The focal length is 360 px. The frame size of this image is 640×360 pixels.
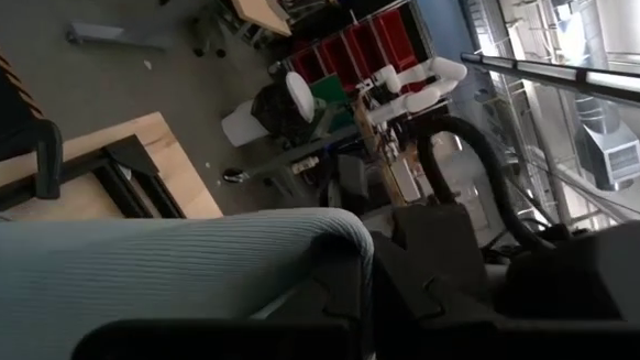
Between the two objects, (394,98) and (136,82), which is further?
(394,98)

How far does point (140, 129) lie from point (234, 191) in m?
1.801

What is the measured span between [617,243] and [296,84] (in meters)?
2.418

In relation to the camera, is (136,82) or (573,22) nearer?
(136,82)

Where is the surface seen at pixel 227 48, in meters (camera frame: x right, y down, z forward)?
(-0.778, -1.098, 3.026)

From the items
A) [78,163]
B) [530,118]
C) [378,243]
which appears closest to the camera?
[378,243]

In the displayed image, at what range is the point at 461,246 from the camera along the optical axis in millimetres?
151

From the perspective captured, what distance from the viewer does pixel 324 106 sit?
289.6 cm

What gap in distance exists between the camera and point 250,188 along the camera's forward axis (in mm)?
2498

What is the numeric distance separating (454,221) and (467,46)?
14.589ft

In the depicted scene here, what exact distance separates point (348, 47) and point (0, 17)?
9.159 ft

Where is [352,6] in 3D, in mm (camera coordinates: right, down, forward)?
(327, -1742, 3581)

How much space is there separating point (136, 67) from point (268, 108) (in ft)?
2.597

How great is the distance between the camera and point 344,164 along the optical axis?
230 millimetres

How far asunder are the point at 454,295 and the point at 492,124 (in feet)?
15.781

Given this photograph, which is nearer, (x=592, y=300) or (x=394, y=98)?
(x=592, y=300)

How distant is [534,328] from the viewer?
0.034m

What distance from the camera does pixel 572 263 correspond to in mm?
152

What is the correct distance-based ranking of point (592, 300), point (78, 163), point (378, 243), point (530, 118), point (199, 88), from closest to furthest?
point (378, 243) → point (592, 300) → point (78, 163) → point (199, 88) → point (530, 118)

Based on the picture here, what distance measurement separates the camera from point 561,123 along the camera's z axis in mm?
3660

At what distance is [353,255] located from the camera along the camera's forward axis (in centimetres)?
8.3

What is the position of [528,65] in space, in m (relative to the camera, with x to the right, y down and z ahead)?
(1.851, -1.016, 3.097)

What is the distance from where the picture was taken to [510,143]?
13.781ft
